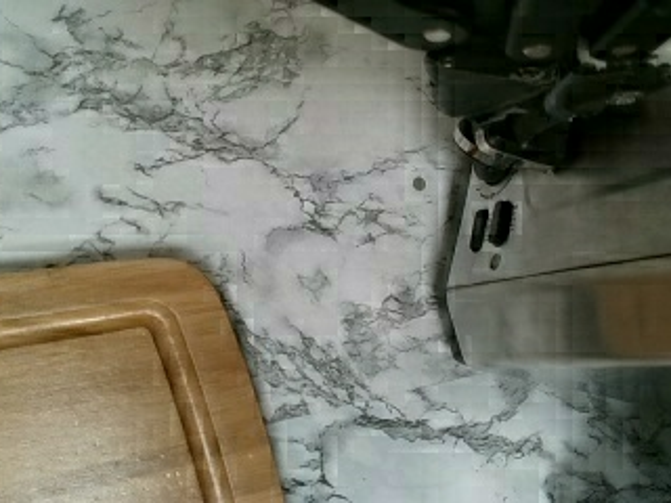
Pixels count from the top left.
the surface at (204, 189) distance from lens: 255 mm
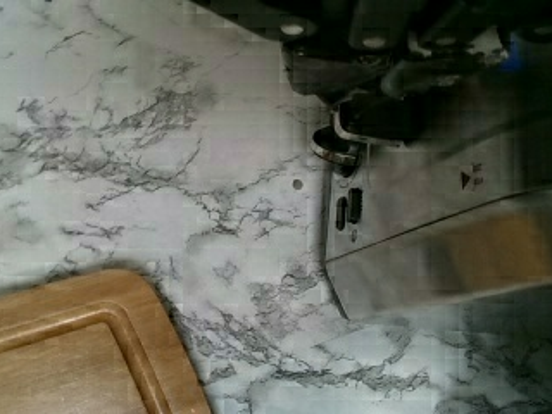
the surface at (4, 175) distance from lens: 263 mm
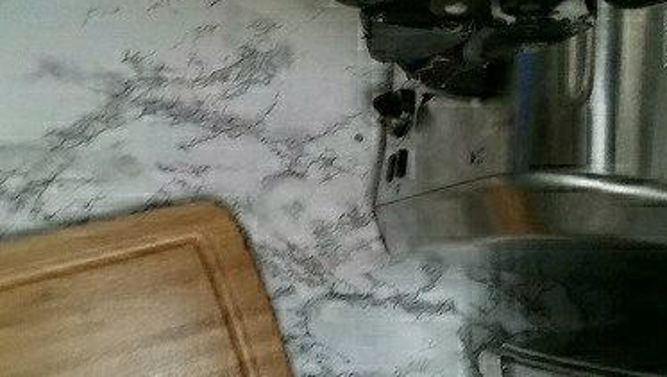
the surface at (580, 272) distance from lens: 386 mm
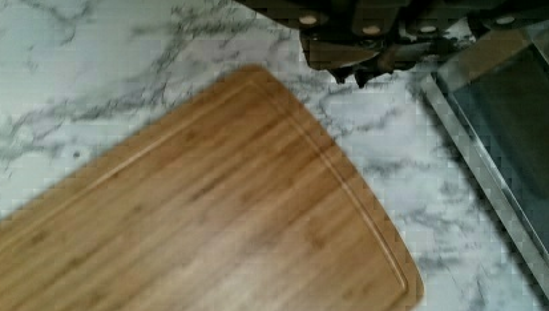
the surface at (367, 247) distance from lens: 404 mm
